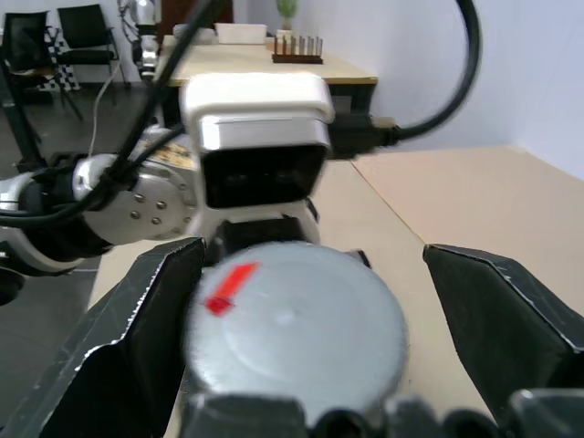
Of the point at x=224, y=144 and the point at x=362, y=192, which one is farther from the camera? Answer: point at x=362, y=192
